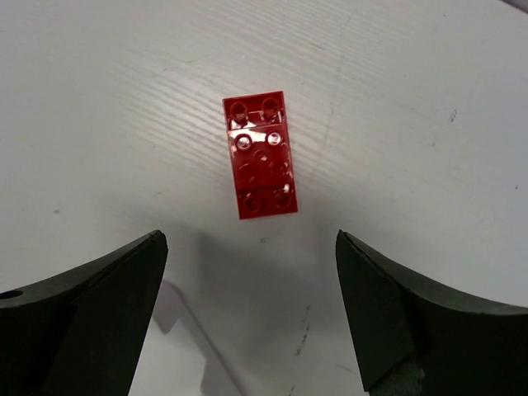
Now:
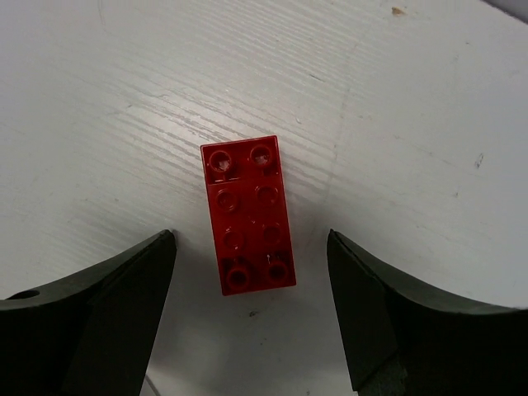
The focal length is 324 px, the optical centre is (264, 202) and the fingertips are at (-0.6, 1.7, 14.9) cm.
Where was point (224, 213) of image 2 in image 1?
[241, 150]
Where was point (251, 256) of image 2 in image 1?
[261, 190]
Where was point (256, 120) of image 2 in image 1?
[267, 81]
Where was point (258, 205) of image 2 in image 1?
[268, 146]
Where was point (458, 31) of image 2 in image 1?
[436, 5]
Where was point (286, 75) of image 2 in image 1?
[291, 44]
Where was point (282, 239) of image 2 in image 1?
[286, 173]
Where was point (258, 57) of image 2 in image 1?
[268, 29]
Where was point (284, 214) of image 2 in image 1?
[288, 155]
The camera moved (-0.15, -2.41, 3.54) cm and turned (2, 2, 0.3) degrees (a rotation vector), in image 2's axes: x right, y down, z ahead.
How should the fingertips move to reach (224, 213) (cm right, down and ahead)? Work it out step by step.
In image 1: (241, 150)
Lens distortion: small
Corrected for the turn = (241, 150) rotated by (-2, -2, -0.3) degrees = (229, 162)
Shift in y = 162 - 213 = -51 px
Pixels from centre = 162 - 202 = -40 px
Depth = (focal length · move down - pixels from centre · move ahead) / shift = (324 · (-2.41) - (-40) · 3.54) / (-51) = (-780.84 - (-141.6)) / (-51) = -639.24 / (-51) = 12.5 cm
Right of the camera = (x - centre x) · depth / focal length = (224 - 264) · 12.5 / 324 = -1.5 cm
Down from the camera = (y - centre y) · depth / focal length = (213 - 202) · 12.5 / 324 = 0.4 cm
From the fingertips = (right, down, depth) - fingertips = (-1.5, 0.4, 12.5) - (-0.6, 1.7, 14.9) = (-0.9, -1.3, -2.4) cm
Between the fingers? no
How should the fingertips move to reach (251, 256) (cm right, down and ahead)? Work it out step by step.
In image 1: (261, 190)
Lens distortion: small
Corrected for the turn = (261, 190) rotated by (-2, -2, -0.3) degrees = (250, 201)
Shift in y = 201 - 256 = -55 px
Pixels from centre = 201 - 202 = -1 px
Depth = (focal length · move down - pixels from centre · move ahead) / shift = (324 · (-2.41) - (-1) · 3.54) / (-55) = (-780.84 - (-3.54)) / (-55) = -777.3 / (-55) = 14.1 cm
Right of the camera = (x - centre x) · depth / focal length = (251 - 264) · 14.1 / 324 = -0.6 cm
Down from the camera = (y - centre y) · depth / focal length = (256 - 202) · 14.1 / 324 = 2.4 cm
From the fingertips = (right, down, depth) - fingertips = (-0.6, 2.4, 14.1) - (-0.6, 1.7, 14.9) = (0.0, 0.7, -0.8) cm
Between the fingers? yes
